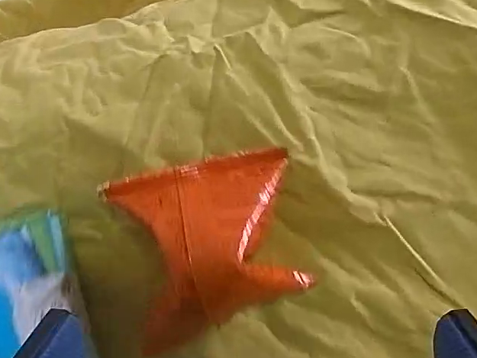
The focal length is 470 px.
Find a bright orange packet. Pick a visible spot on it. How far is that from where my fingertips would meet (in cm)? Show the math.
Where the fingertips would meet: pixel (255, 299), depth ~ 13.1 cm
Bright orange packet: pixel (211, 235), depth ~ 20.3 cm
Ahead = object depth - fingertip depth = 20.3 - 13.1 = 7.2 cm
Right of the fingertips ~ -1.9 cm
Down from the fingertips ~ -0.9 cm
Total distance = sqrt(ahead**2 + right**2 + down**2) = sqrt(7.2**2 + (-1.9)**2 + (-0.9)**2) = 7.5 cm
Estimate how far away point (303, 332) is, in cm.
23.8
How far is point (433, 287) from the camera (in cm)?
24.4
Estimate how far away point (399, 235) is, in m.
0.25
